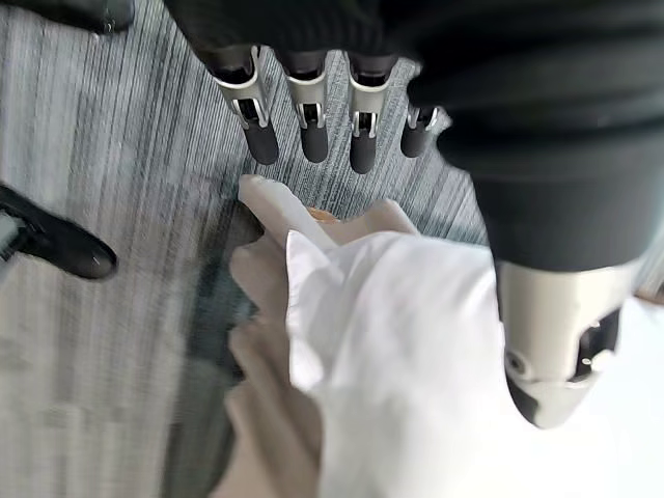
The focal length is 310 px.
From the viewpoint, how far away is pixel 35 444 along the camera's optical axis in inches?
25.50

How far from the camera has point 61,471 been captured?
689 millimetres

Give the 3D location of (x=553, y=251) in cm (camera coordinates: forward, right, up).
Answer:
(6.8, 4.6, 0.2)

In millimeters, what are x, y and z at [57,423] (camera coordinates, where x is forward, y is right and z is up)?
(650, -590, -344)

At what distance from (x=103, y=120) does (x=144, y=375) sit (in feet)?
1.68

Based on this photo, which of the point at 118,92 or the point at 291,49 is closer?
the point at 291,49

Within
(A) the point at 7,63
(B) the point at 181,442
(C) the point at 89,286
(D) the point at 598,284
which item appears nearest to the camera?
(D) the point at 598,284

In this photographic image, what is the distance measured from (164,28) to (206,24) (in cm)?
58.6

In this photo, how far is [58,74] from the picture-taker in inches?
18.60

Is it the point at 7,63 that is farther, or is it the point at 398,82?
the point at 398,82

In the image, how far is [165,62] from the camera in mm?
519

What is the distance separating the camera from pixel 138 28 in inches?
19.35

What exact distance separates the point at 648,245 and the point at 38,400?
35.98 inches

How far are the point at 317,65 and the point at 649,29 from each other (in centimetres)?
10.3

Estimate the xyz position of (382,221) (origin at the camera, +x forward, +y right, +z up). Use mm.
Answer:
(532, 71, 63)

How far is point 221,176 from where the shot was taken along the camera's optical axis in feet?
2.01

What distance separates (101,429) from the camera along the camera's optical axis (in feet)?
2.27

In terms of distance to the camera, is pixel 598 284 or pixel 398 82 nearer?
pixel 598 284

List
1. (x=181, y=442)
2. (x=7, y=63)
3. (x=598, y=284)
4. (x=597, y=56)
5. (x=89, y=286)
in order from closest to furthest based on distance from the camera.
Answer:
(x=597, y=56)
(x=598, y=284)
(x=7, y=63)
(x=89, y=286)
(x=181, y=442)

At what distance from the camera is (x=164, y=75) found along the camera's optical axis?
524mm

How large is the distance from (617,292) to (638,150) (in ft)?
0.11

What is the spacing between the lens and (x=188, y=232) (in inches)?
24.48
